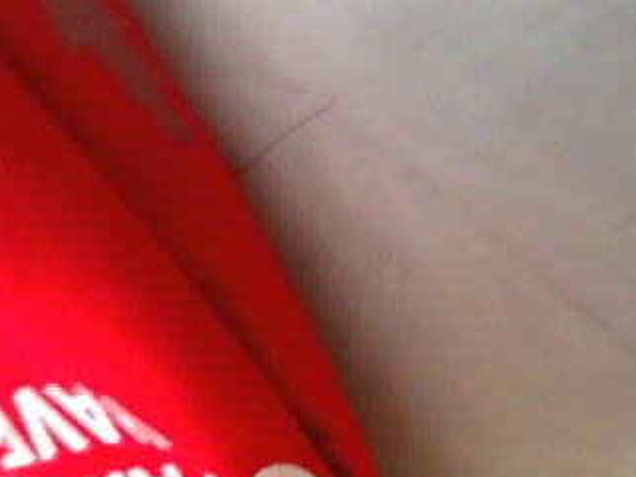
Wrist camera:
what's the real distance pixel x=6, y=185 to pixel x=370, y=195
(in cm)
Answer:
They're about 3.0 cm apart.
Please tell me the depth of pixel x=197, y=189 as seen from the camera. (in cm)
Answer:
Maybe 6.8 cm.
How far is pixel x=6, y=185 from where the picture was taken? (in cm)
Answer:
6.7 cm.
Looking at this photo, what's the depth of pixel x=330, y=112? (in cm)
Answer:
Around 6.3 cm.
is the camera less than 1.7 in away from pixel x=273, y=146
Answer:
No.
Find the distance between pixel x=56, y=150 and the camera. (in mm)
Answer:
I'd estimate 66 mm.
